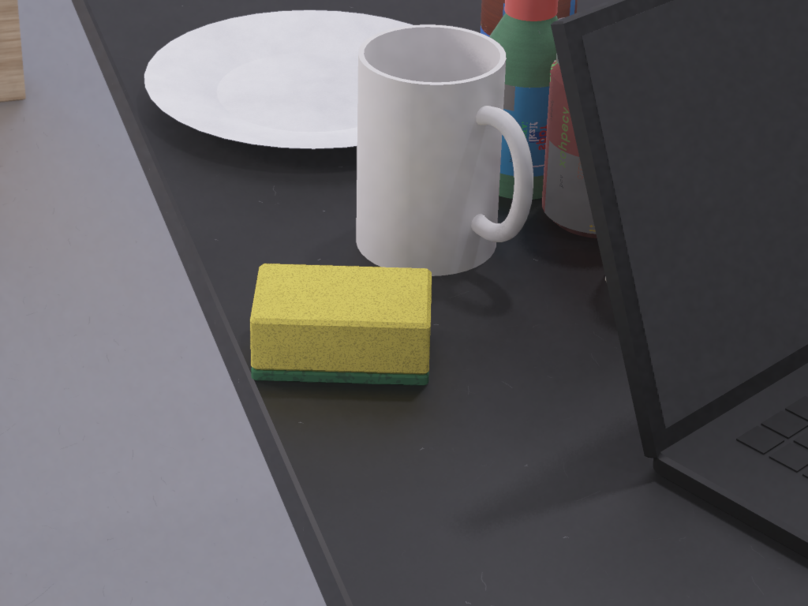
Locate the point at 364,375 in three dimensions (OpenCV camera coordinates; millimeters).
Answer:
(-19, 36, 974)

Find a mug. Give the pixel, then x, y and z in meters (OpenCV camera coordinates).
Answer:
(435, 150), at (0.016, -0.080, 1.032)

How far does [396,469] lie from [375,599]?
94 millimetres

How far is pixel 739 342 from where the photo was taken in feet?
3.10

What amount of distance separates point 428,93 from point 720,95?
6.42 inches

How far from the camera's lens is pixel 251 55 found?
130.5 centimetres

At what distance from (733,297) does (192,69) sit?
469 mm

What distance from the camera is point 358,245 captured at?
1094 mm

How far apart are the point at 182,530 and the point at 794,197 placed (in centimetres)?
154.7

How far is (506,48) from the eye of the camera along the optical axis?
1111 mm

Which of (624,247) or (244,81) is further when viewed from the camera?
(244,81)

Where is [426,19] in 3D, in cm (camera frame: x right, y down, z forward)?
(1.6, -19.9, 137.9)

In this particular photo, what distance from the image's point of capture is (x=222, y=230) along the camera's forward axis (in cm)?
111.1

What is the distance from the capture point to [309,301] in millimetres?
975

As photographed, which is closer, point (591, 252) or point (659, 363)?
point (659, 363)

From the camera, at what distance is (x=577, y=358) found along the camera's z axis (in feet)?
3.29

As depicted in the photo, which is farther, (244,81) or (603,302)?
(244,81)

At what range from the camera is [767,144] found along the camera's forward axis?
0.95m
